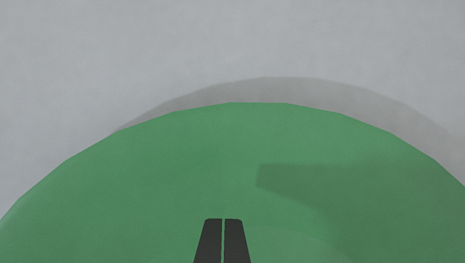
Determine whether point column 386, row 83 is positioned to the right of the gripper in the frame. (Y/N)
Y
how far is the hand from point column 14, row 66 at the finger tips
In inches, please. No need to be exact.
4 inches
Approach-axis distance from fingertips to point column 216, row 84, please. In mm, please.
57 millimetres
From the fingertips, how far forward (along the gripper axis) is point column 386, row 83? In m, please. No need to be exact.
0.06 metres
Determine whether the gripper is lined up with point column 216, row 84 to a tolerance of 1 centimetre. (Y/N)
N
